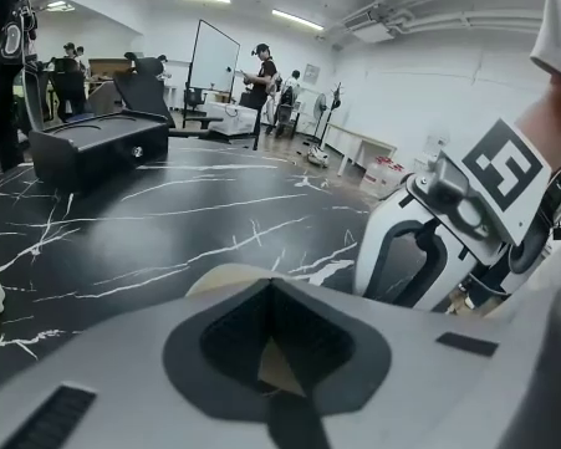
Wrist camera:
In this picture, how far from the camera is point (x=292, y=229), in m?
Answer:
0.284 m
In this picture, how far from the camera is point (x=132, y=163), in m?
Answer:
0.270 m
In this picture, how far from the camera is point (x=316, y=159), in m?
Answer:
3.288 m
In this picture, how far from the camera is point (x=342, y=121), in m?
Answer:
4.196 m
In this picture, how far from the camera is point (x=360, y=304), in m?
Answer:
0.081 m
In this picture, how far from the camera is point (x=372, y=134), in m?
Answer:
3.413 m
